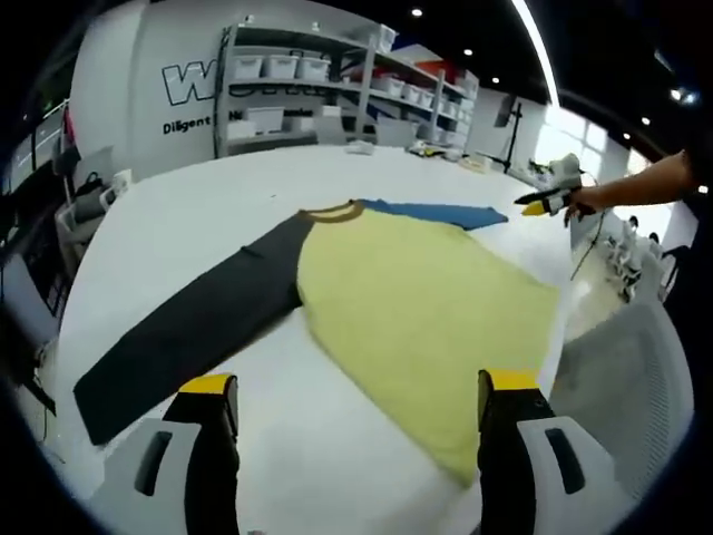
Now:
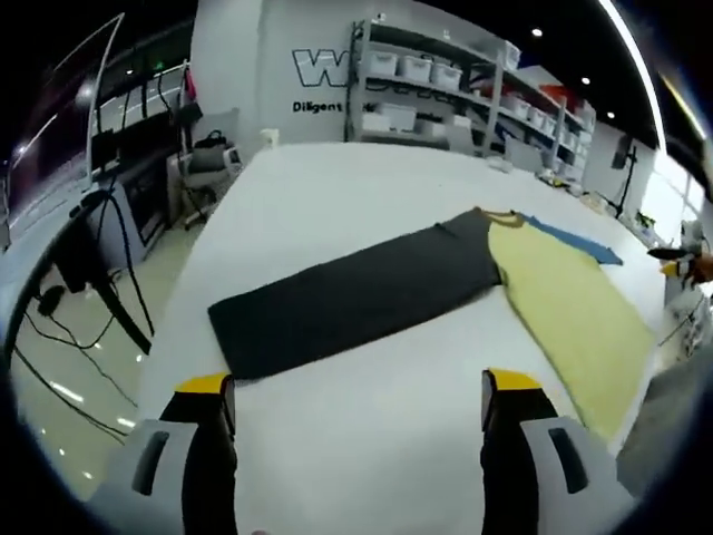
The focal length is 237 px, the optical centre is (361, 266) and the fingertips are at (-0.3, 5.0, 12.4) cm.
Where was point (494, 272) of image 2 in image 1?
[292, 291]
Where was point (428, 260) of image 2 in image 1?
[223, 295]
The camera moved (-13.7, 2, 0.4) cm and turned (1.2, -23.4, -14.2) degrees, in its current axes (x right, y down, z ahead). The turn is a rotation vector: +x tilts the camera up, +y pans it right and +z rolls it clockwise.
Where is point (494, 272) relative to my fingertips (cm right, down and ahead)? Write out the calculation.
Same point in image 1: (292, 291)
Lens distortion: too large to triangulate
Estimated depth ≈ 25.7 cm
Right of the camera ≈ 16.2 cm
Down from the camera ≈ 0.7 cm
From the fingertips = (right, down, depth) - fingertips = (16.2, 0.7, 25.7) - (-0.3, 5.0, 12.4) = (16.5, -4.3, 13.3) cm
Between the fingers? no
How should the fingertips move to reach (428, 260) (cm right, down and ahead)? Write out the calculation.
Same point in image 1: (223, 295)
Lens distortion: too large to triangulate
Estimated depth ≈ 27.8 cm
Right of the camera ≈ 8.1 cm
Down from the camera ≈ -0.8 cm
From the fingertips = (right, down, depth) - fingertips = (8.1, -0.8, 27.8) - (-0.3, 5.0, 12.4) = (8.4, -5.8, 15.4) cm
Between the fingers? no
